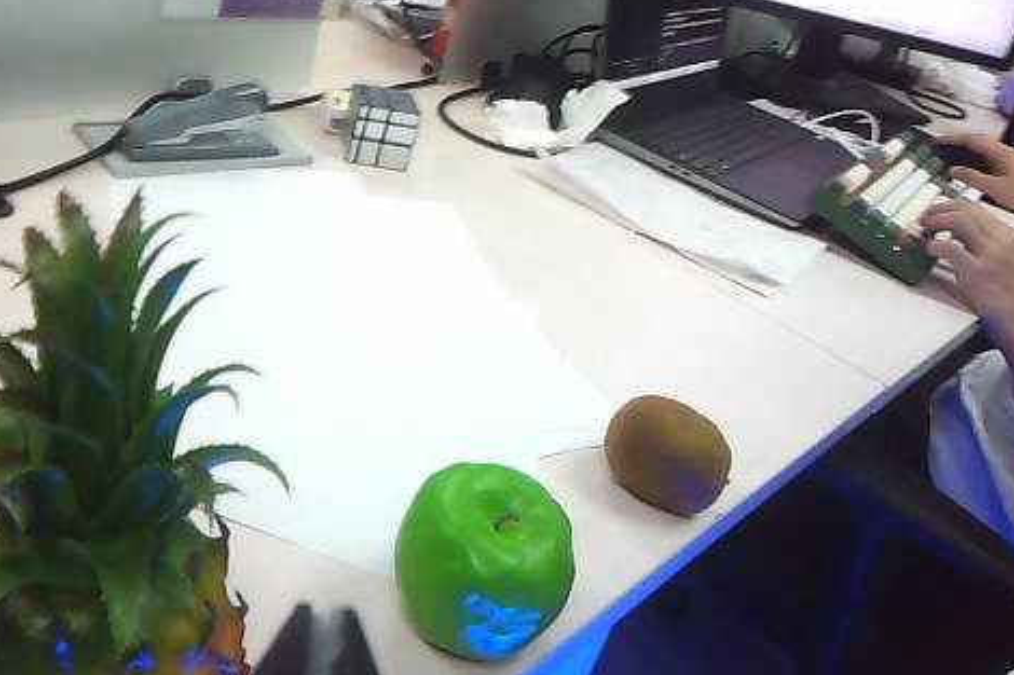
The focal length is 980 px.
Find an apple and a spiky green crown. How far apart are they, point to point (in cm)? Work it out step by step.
Apple: pixel (484, 540), depth ≈ 41.7 cm
Spiky green crown: pixel (87, 488), depth ≈ 26.1 cm
Difference across the image ≈ 13.2 cm
Depth difference = 41.7 − 26.1 = 15.6 cm
Total distance = √(difference across the image² + depth difference²) = √(13.2² + 15.6²) = 20.4 cm
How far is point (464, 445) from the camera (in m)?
0.568
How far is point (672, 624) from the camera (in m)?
1.430
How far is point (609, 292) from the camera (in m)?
0.785
